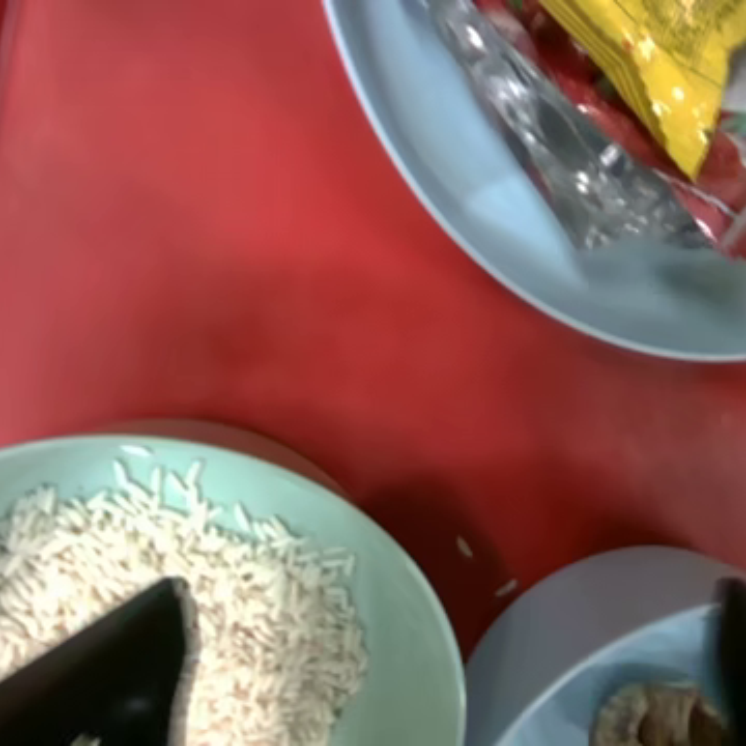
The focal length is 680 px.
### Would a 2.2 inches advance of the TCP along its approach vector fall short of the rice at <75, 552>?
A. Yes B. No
B. No

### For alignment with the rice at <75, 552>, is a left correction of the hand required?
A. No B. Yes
B. Yes

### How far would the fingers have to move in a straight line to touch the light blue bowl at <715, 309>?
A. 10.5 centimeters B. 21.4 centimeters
A. 10.5 centimeters

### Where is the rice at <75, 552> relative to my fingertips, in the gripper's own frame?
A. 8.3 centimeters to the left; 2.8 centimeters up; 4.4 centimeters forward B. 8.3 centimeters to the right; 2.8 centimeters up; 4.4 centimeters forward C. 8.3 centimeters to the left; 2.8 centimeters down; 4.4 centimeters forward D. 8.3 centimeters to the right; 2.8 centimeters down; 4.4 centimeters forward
C. 8.3 centimeters to the left; 2.8 centimeters down; 4.4 centimeters forward

